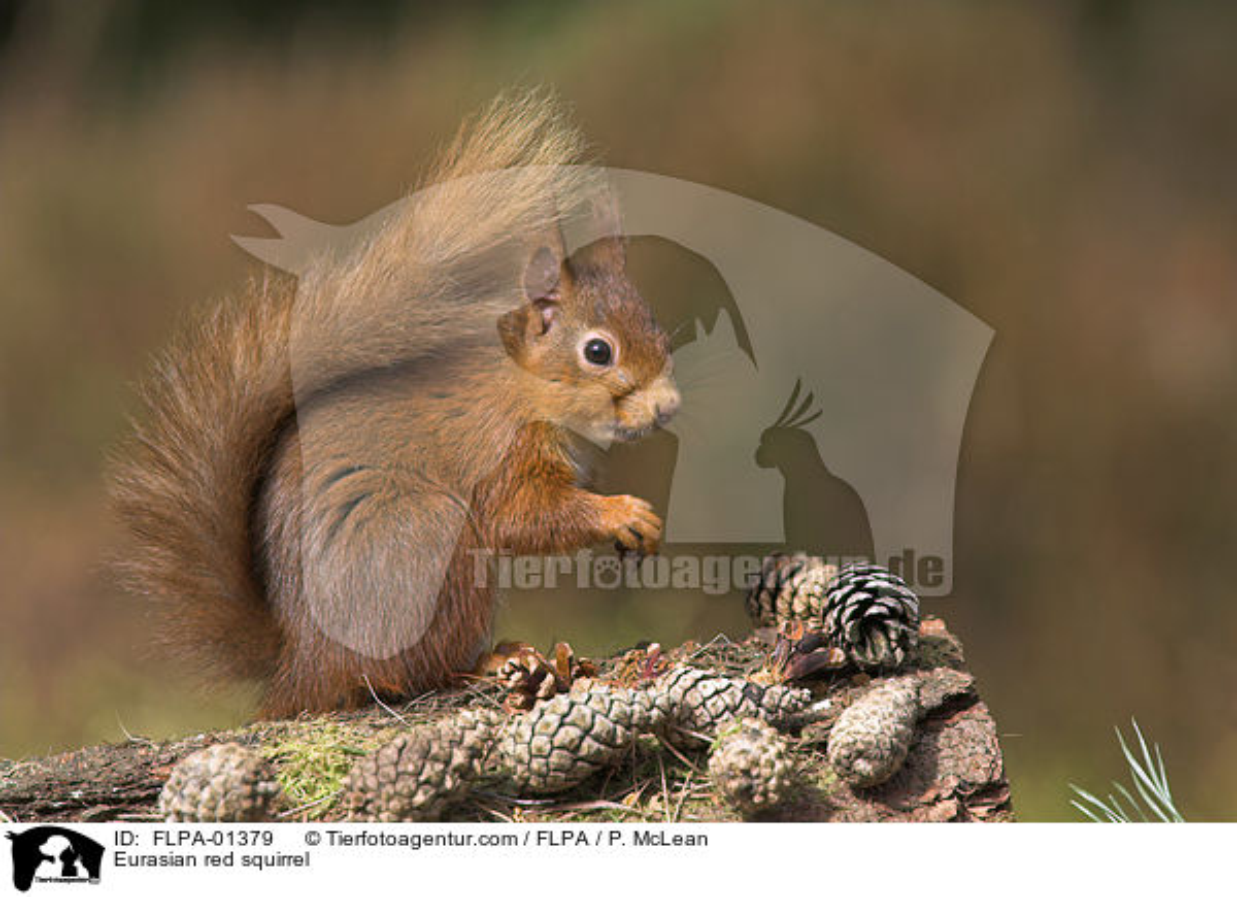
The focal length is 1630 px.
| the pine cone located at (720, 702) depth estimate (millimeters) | 507 |
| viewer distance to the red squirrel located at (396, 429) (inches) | 22.6 |
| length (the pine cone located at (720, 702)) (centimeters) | 4.8 |
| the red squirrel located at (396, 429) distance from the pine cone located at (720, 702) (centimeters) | 15.4 |
